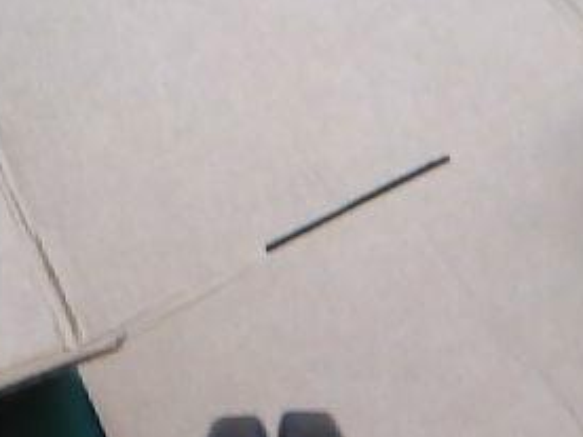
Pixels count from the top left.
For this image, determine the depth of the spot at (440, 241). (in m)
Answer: Measured from the camera, the spot at (440, 241) is 0.282 m away.
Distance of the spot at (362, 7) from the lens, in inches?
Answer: The spot at (362, 7) sits 12.5 in from the camera.
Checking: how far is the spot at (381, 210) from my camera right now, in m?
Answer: The spot at (381, 210) is at a depth of 0.286 m.
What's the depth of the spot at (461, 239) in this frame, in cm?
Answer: Measured from the camera, the spot at (461, 239) is 28.2 cm away.
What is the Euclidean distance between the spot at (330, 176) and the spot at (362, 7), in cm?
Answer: The direct distance between the spot at (330, 176) and the spot at (362, 7) works out to 6.0 cm.
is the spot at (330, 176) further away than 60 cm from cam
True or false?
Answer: False
